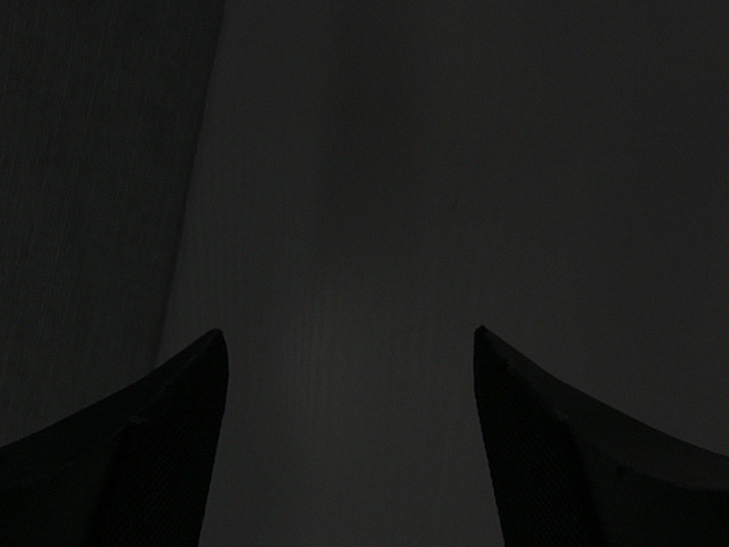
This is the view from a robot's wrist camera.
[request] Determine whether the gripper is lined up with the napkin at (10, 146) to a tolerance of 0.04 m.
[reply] No
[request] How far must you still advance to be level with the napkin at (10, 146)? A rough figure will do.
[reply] 0.07 m along the approach axis.
